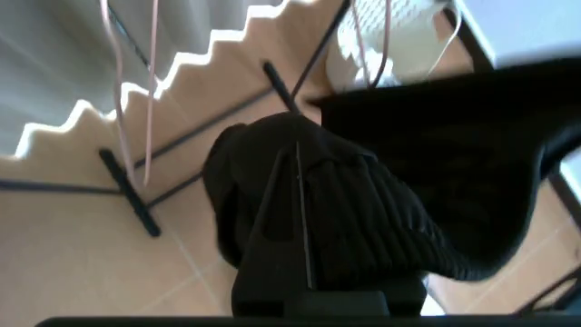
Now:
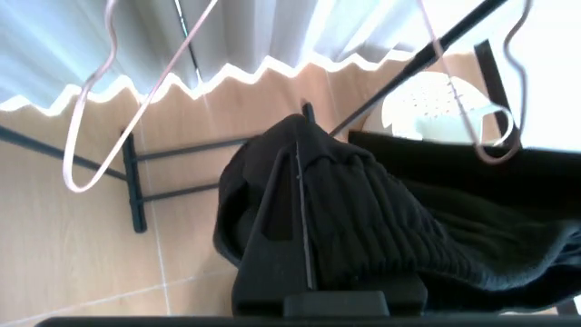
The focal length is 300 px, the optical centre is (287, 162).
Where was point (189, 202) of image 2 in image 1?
[190, 193]
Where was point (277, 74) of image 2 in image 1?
[227, 44]
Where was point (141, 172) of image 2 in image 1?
[133, 182]
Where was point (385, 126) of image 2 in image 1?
[346, 58]
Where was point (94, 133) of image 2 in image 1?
[74, 162]
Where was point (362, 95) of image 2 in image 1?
[314, 36]
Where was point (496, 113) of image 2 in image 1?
[444, 11]
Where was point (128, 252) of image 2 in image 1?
[153, 257]
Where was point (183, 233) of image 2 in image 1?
[197, 223]
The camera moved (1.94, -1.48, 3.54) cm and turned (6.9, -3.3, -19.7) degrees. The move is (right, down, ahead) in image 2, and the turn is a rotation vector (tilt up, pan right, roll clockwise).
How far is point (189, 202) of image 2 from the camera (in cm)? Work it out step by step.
Match in image 1: (190, 193)
Lens distortion: small
Without the rotation = (190, 193) rotated by (-6.9, 3.3, 19.7) degrees = (196, 197)
Disparity in x = 196 - 189 = 7 px, too small to triangulate
Depth by eye ≈ 118.9 cm
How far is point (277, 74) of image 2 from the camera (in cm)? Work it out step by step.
Match in image 1: (227, 44)
Lens distortion: small
Without the rotation = (227, 44) rotated by (-6.9, 3.3, 19.7) degrees = (282, 74)
Disparity in x = 282 - 277 = 5 px, too small to triangulate
Depth by eye ≈ 134.8 cm
